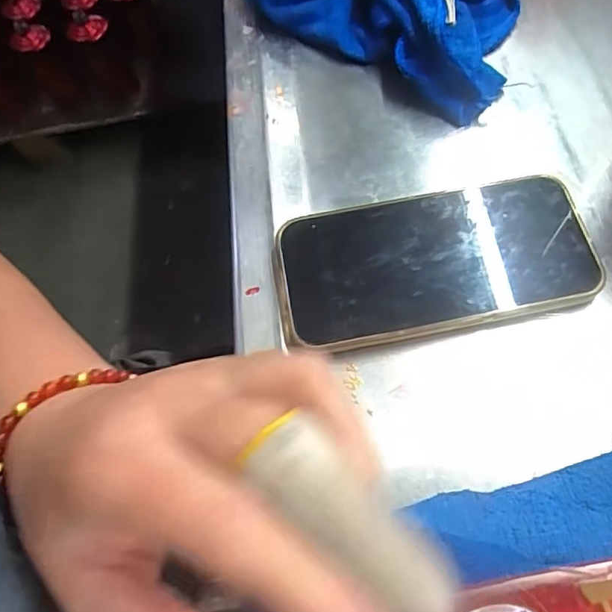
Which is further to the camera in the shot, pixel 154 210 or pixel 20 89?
pixel 154 210

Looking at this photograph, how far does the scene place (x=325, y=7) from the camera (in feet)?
1.117

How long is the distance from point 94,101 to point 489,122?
1.081m

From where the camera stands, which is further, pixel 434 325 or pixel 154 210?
pixel 154 210

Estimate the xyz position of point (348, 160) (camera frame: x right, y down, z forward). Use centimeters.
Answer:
(2.6, -8.8, 31.5)

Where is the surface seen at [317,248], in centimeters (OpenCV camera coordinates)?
(0.7, -3.0, 27.9)

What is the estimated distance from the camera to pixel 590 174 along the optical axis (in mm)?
288

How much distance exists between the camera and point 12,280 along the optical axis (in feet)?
0.928

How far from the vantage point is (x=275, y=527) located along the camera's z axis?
136mm

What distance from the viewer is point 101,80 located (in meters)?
1.151

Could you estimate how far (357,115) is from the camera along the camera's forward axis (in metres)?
0.331

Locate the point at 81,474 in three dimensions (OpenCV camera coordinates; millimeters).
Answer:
(-59, 44, 149)

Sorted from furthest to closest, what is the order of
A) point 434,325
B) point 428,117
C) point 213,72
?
point 213,72 → point 428,117 → point 434,325

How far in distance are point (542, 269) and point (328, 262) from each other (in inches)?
4.27

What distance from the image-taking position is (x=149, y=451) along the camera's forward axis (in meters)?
0.149

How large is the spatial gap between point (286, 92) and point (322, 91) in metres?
0.023

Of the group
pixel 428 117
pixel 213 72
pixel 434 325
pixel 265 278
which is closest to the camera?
pixel 434 325

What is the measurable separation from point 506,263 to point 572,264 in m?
0.033

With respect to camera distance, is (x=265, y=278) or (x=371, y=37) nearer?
(x=265, y=278)

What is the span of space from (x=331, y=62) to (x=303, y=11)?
0.038m

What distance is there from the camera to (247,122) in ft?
1.089

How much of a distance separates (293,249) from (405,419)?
104mm

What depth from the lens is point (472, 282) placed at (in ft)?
0.849
